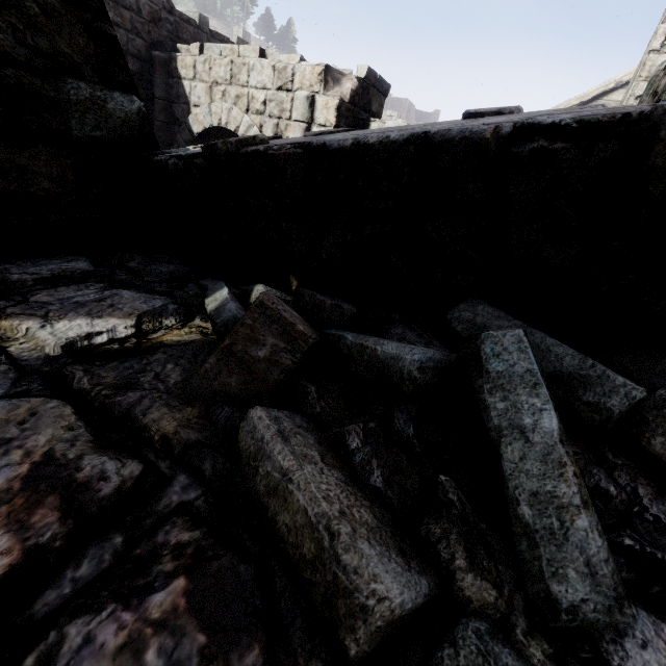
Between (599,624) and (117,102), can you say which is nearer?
(599,624)

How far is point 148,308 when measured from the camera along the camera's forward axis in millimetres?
2197

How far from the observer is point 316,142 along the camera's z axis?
1.71 m

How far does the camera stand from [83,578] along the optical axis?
85 cm

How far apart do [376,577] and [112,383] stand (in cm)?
137

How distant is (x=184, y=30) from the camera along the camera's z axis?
8742 millimetres

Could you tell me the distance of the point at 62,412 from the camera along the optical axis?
1308 mm

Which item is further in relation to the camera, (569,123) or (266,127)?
(266,127)

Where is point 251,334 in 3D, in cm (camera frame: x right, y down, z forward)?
(-36, 1, 146)

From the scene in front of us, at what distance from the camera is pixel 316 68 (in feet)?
21.1

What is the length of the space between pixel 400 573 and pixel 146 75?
1140 centimetres

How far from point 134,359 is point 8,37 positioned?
2.38 m

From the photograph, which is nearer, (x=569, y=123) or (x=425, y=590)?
(x=425, y=590)

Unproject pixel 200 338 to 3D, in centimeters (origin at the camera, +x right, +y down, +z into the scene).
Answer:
(-79, 3, 198)

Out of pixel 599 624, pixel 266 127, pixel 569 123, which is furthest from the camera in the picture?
pixel 266 127

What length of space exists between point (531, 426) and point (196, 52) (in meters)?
10.4

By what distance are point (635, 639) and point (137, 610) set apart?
1112 millimetres

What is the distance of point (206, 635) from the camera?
0.79 meters

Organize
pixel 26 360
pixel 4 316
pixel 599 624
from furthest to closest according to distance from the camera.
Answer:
pixel 4 316 → pixel 26 360 → pixel 599 624

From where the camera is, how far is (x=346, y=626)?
0.70 metres

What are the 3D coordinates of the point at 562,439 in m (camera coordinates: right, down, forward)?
(0.59, 0.27, 0.85)

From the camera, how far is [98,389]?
4.77ft

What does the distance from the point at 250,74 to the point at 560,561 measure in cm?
916
